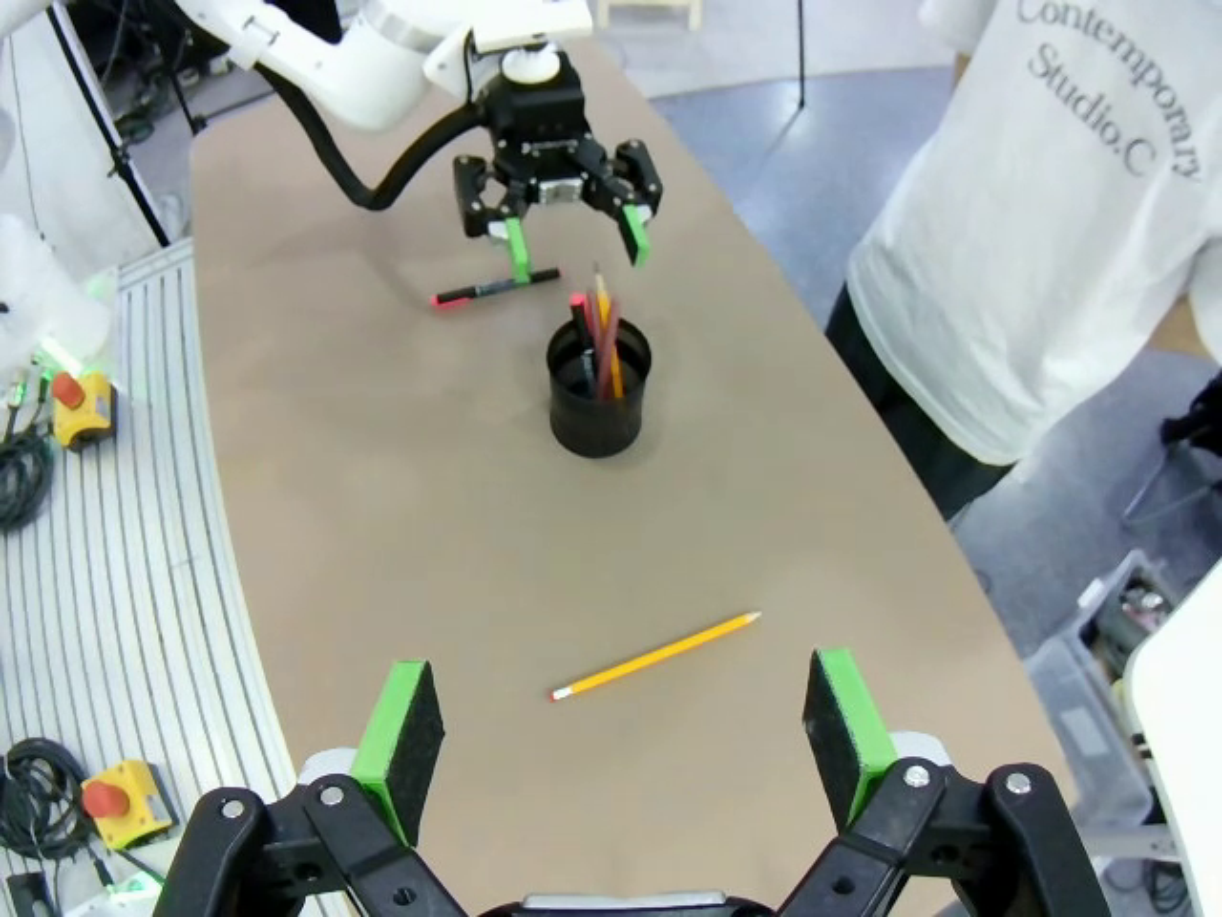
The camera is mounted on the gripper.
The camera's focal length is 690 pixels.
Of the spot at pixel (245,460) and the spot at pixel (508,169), the spot at pixel (508,169) is higher.
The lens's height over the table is 21.5 in.
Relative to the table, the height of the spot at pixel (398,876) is 17.6 in.
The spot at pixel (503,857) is 0.0 in above the table.
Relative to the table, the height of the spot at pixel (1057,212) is 8.0 in.
